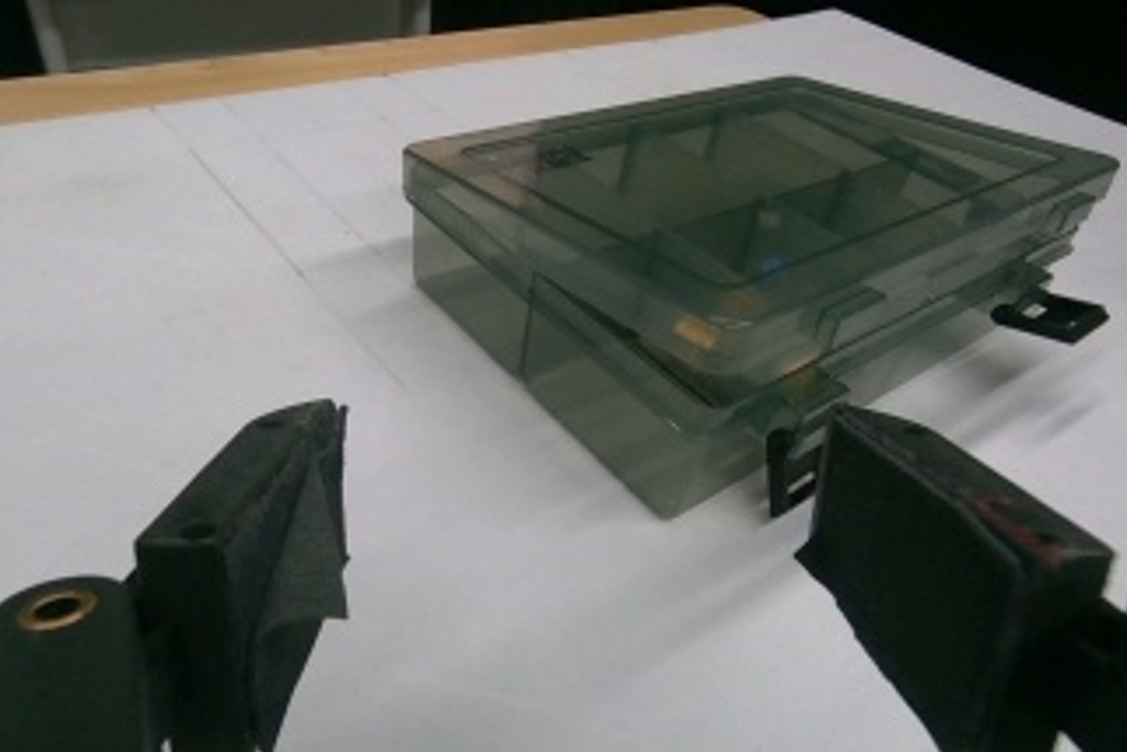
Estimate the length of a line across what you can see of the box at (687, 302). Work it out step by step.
True span ≈ 20.0 cm
Endpoints: (478, 339), (1071, 235)
Span in the image = √((1071 − 478)² + (339 − 235)²) = 602 px
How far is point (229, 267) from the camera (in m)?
0.26
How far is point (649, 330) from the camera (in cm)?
17.8
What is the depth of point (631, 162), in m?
0.29
